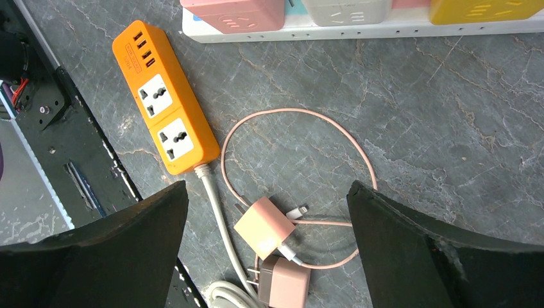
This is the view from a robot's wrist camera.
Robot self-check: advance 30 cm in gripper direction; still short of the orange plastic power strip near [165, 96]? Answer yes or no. no
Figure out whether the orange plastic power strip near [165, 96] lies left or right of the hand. Left.
